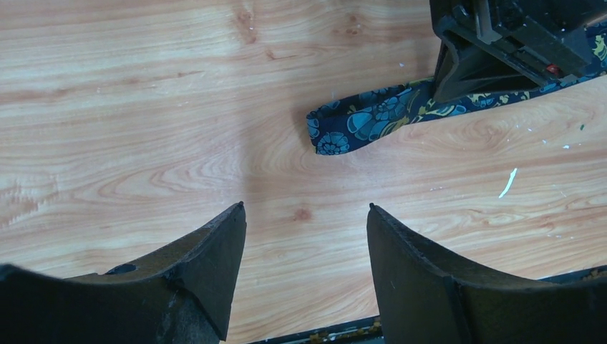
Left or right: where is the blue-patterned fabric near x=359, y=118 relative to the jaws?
right
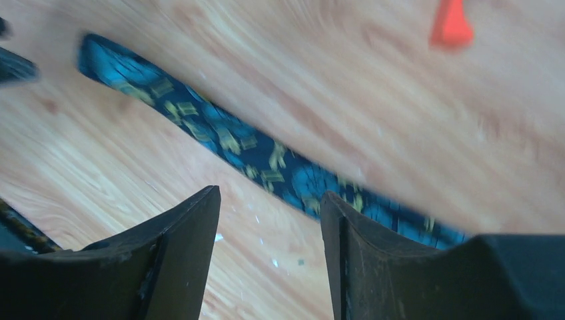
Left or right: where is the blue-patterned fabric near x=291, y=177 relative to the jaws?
right
